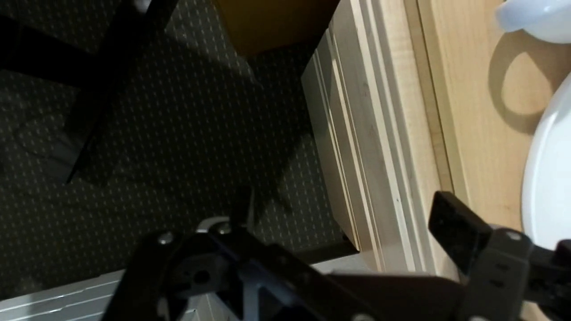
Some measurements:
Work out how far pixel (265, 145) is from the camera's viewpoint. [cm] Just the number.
95.1

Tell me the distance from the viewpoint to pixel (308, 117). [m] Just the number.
0.941

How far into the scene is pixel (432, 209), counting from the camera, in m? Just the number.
0.161

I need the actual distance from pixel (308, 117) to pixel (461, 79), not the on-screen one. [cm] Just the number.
72.2

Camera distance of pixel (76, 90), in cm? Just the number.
93.1

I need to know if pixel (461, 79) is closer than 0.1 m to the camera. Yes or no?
No.

